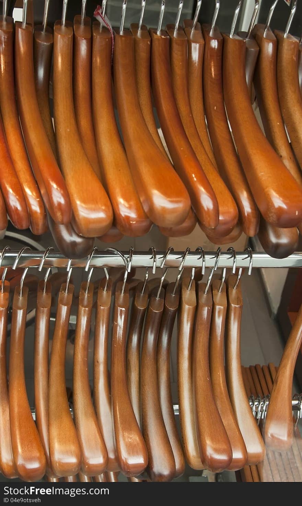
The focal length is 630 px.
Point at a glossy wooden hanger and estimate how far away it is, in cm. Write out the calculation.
Pixel: (71, 146)
Opposite edges: (64, 4), (92, 235)
Apparent span = √((92 − 64)² + (235 − 4)²) = 233 px
Physical span ≈ 21.0 cm
Distance from the camera = focal length × physical span / apparent span = 630 × 21.0 / 233 = 56.8 cm
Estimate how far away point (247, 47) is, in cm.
66.6
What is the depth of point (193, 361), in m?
0.736
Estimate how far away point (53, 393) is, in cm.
69.7
